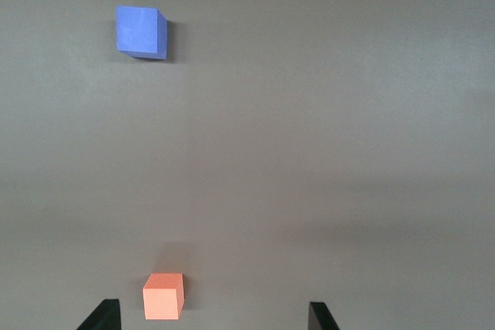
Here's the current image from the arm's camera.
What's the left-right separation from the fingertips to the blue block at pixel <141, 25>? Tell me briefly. About 0.126 meters to the left.
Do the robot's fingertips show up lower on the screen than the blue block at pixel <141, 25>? Yes.
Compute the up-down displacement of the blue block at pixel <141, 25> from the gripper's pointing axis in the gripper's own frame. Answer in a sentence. I'd say 0.264 meters up.
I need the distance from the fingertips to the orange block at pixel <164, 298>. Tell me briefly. 0.443 meters in a straight line.
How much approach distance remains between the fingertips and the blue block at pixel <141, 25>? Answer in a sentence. The blue block at pixel <141, 25> is 0.328 meters ahead.
